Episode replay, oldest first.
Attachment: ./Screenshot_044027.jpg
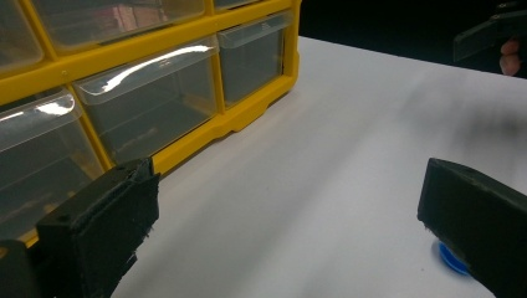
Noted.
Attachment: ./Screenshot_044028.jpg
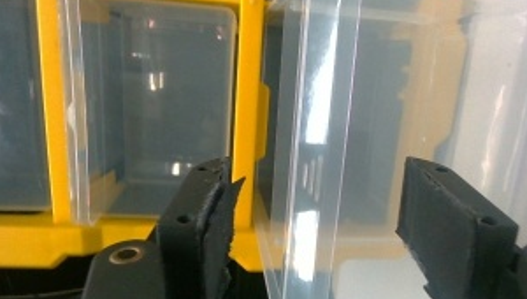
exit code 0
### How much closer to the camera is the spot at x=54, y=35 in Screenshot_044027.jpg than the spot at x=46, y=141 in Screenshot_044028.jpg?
58 millimetres

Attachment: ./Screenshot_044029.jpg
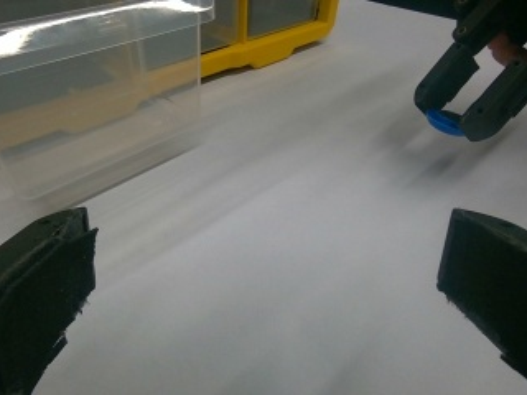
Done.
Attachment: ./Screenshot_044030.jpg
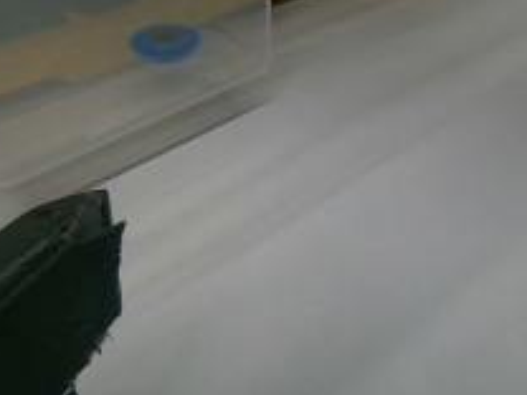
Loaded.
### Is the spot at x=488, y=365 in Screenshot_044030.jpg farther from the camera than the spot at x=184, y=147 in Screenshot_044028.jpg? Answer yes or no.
no

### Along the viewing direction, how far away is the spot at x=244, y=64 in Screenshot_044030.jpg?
231 millimetres

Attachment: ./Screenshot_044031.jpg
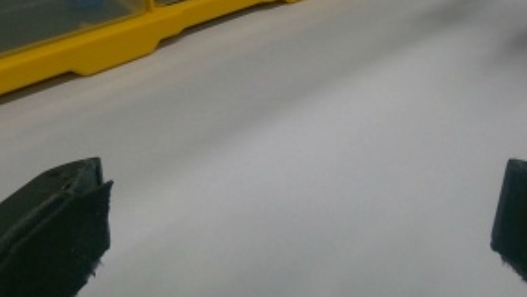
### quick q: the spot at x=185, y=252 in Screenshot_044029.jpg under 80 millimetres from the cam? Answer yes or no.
no

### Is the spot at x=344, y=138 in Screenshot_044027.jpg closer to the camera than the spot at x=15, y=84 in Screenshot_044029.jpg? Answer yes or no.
no

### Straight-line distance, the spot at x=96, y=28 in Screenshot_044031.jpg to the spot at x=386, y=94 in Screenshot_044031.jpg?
196 millimetres

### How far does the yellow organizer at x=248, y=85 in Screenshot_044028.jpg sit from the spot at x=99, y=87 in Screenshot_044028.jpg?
79 millimetres

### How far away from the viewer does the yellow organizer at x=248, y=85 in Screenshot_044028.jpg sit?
203 millimetres

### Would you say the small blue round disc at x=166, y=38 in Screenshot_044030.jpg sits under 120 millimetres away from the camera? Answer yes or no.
no

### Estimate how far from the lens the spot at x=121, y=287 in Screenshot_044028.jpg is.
62 millimetres

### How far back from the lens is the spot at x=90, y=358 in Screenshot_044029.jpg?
141 millimetres

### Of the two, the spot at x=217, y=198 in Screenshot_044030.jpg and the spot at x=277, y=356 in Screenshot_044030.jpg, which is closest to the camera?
the spot at x=277, y=356 in Screenshot_044030.jpg

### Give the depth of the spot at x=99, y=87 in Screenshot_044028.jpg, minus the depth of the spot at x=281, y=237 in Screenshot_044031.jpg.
30 millimetres

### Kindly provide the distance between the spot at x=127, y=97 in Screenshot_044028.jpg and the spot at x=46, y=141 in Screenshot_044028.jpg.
47 millimetres

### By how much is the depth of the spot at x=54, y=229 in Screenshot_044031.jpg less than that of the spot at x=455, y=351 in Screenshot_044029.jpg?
91 millimetres

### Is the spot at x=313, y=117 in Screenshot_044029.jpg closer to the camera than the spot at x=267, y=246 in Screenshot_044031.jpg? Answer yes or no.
no

